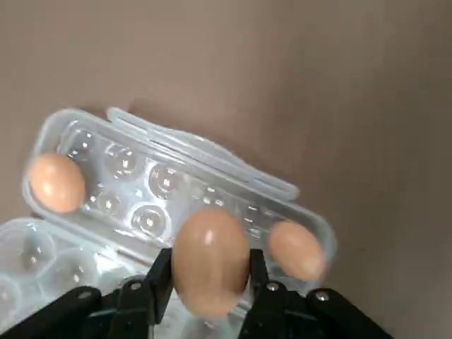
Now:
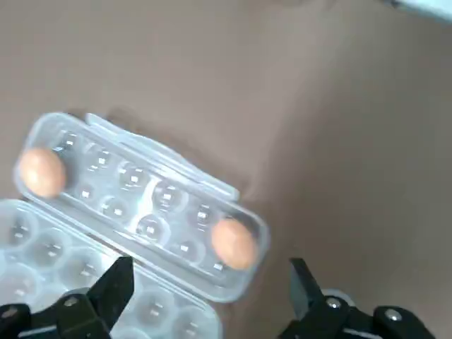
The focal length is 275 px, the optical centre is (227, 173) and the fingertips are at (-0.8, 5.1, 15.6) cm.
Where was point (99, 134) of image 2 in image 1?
[123, 132]
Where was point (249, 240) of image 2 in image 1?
[313, 244]
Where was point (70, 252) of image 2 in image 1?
[97, 274]
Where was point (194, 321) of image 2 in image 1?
out of view
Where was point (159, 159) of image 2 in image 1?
[197, 157]
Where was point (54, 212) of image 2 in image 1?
[73, 229]
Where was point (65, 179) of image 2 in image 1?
[84, 189]
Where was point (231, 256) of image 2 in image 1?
[294, 264]
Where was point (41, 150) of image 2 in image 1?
[53, 156]
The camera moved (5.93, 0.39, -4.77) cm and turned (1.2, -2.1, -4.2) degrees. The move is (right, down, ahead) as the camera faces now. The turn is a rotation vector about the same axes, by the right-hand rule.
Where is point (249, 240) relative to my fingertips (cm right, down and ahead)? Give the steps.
Same point in image 1: (313, 244)
Lens distortion: small
With the camera's turn undone = (313, 244) rotated by (-1.2, 2.1, 4.2) degrees = (319, 258)
Parallax in x = 319 - 249 = 70 px
Pixels from centre = 319 - 227 = 92 px
Depth = (focal length * move right - pixels from centre * move ahead) / parallax = (275 * 5.93 - 92 * (-4.77)) / 70 = (1630.75 - (-438.84)) / 70 = 2069.59 / 70 = 29.6 cm
Right of the camera = (x - centre x) * depth / focal length = (249 - 227) * 29.6 / 275 = 2.4 cm
Down from the camera = (y - centre y) * depth / focal length = (240 - 173) * 29.6 / 275 = 7.2 cm
Offset = (right, down, depth) - fingertips = (2.4, 7.2, 29.6) - (-0.8, 5.1, 15.6) = (3.2, 2.1, 14.0) cm
Would the fingertips close on that exact spot? no
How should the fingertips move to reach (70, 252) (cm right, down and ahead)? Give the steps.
Same point in image 1: (97, 274)
Lens distortion: small
With the camera's turn undone = (97, 274) rotated by (-1.2, 2.1, 4.2) degrees = (101, 269)
Parallax in x = 101 - 70 = 31 px
Pixels from centre = 101 - 227 = -126 px
Depth = (focal length * move right - pixels from centre * move ahead) / parallax = (275 * 5.93 - (-126) * (-4.77)) / 31 = (1630.75 - 601.02) / 31 = 1029.73 / 31 = 33.2 cm
Right of the camera ≈ -19.2 cm
Down from the camera ≈ 9.7 cm
Offset = (right, down, depth) - fingertips = (-19.2, 9.7, 33.2) - (-0.8, 5.1, 15.6) = (-18.4, 4.6, 17.6) cm
Would the fingertips close on that exact spot? no
